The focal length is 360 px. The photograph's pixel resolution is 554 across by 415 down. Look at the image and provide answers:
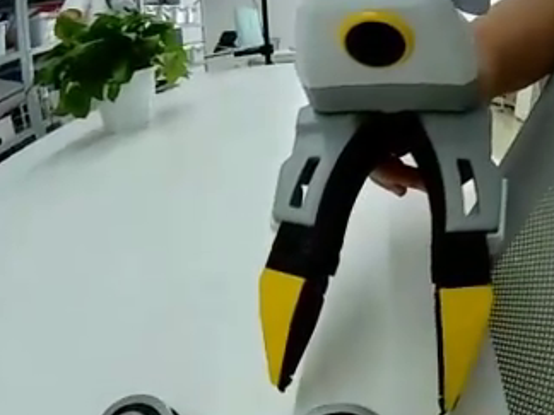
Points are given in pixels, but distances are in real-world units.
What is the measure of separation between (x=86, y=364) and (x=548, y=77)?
14.88 inches

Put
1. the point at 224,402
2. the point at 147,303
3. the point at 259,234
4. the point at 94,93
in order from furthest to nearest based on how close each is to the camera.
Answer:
the point at 94,93 → the point at 259,234 → the point at 147,303 → the point at 224,402

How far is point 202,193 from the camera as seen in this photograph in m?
0.37

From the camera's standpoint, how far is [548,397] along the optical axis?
124 millimetres

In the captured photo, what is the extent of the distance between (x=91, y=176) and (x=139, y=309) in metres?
0.37

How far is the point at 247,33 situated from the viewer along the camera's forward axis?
1.94 m

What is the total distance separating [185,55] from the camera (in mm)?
748

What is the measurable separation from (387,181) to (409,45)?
0.346 ft

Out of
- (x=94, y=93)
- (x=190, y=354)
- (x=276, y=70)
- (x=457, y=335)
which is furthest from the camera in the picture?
(x=276, y=70)

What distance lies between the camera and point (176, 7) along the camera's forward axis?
3.72m

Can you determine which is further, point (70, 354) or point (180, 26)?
point (180, 26)

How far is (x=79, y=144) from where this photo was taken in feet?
2.53

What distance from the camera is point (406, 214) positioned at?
0.29 metres

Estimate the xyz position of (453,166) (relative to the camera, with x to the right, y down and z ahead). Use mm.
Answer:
(72, -19, 139)

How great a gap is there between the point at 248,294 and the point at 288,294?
0.265ft

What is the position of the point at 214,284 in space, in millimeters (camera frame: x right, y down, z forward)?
(-42, 49, 233)

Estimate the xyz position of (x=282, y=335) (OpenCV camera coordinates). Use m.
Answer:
(0.001, 0.051, 0.140)

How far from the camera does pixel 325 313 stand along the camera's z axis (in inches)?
7.75

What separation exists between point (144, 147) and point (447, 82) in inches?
21.51

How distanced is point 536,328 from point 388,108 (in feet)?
0.48

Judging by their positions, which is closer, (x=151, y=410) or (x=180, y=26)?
(x=151, y=410)

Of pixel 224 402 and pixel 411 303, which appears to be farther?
pixel 411 303

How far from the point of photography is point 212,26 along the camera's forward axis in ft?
15.93
